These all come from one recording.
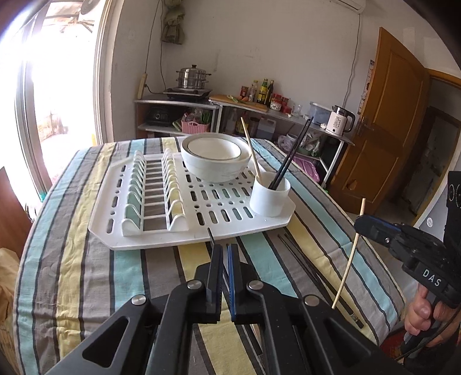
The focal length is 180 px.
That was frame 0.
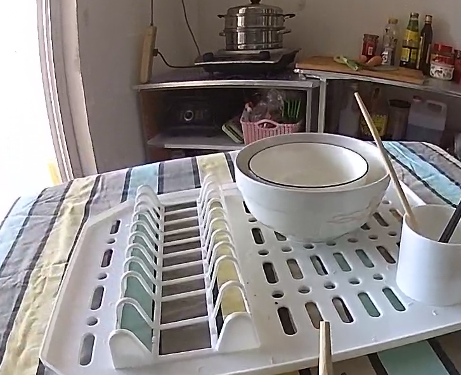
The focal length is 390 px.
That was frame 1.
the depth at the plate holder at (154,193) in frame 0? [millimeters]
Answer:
Depth: 337 millimeters.
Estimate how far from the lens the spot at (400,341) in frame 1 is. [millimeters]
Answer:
I'd estimate 237 millimeters.
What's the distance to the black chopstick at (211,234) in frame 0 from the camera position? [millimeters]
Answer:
About 274 millimeters.
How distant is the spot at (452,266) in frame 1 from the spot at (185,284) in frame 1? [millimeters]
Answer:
Looks like 224 millimeters.
